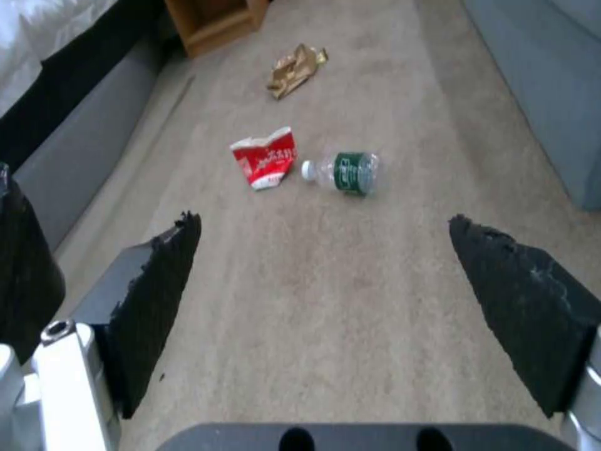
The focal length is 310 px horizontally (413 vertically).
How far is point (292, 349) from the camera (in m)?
0.47
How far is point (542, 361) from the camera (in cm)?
8.0
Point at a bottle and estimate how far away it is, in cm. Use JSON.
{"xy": [345, 171], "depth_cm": 57.7}
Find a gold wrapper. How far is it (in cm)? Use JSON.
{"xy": [293, 69], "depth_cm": 96.1}
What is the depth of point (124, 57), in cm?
131.4
